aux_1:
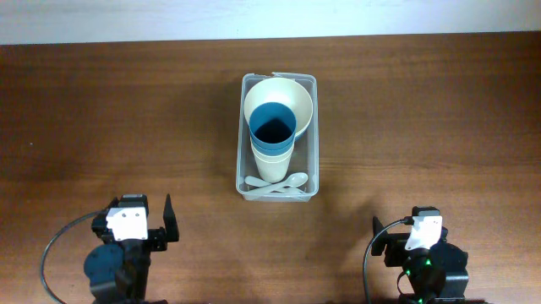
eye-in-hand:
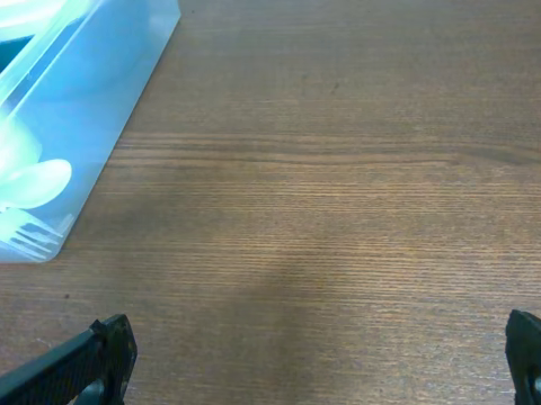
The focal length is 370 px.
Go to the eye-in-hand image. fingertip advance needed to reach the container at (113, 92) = 21.4 centimetres
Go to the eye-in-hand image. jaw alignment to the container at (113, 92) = 15.2 centimetres left / 3.1 centimetres up
